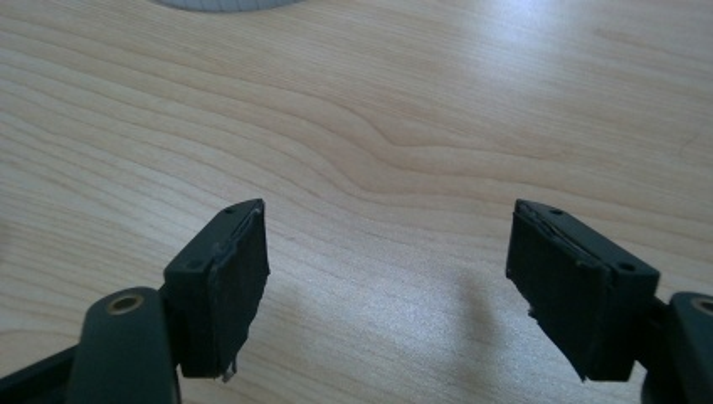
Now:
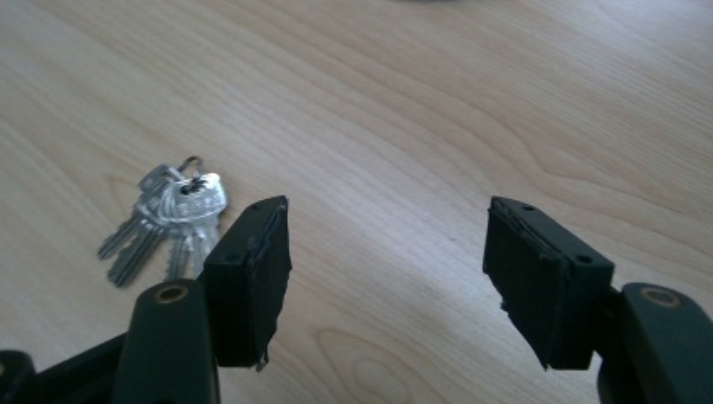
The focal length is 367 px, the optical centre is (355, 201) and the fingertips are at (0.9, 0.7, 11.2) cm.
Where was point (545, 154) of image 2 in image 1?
[391, 126]
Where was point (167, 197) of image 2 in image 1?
out of view
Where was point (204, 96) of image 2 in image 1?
out of view
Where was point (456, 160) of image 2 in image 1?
[291, 151]
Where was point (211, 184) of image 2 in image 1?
out of view
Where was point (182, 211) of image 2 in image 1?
out of view
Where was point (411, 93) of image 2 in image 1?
[237, 93]
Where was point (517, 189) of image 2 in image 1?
[364, 168]
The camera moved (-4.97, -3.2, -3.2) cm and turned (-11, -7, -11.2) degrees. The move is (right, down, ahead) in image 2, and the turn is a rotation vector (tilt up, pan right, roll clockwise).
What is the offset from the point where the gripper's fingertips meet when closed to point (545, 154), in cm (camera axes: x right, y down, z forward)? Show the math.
Match in image 1: (391, 126)
Lens distortion: small
With the camera's turn undone = (391, 126) rotated by (11, 7, 11.2) degrees = (463, 60)
Disparity in y = 60 − 154 = -94 px
Pixels from centre = 60 − 201 = -141 px
Depth = (focal length × move down − pixels from centre × move ahead) ÷ disparity = (367 × (-3.2) − (-141) × (-3.2)) ÷ (-94) = (-1174.4 − 451.2) ÷ (-94) = -1625.6 ÷ (-94) = 17.3 cm
Right of the camera = (x − centre x) × depth ÷ focal length = (545 − 355) × 17.3 ÷ 367 = 9.0 cm
Down from the camera = (y − centre y) × depth ÷ focal length = (154 − 201) × 17.3 ÷ 367 = -2.2 cm
From the fingertips = (right, down, depth) − fingertips = (9.0, -2.2, 17.3) − (0.9, 0.7, 11.2) = (8.1, -2.9, 6.1) cm
Between the fingers? no
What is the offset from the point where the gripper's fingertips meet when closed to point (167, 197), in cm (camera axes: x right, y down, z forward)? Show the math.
Match in image 1: out of view, so can't triangulate
Estimated depth ≈ 17.0 cm
Right of the camera = (x − centre x) × depth ÷ focal length = (167 − 355) × 17.0 ÷ 367 = -8.7 cm
Down from the camera = (y − centre y) × depth ÷ focal length = (197 − 201) × 17.0 ÷ 367 = -0.2 cm
From the fingertips = (right, down, depth) − fingertips = (-8.7, -0.2, 17.0) − (0.9, 0.7, 11.2) = (-9.6, -0.9, 5.8) cm
Between the fingers? no
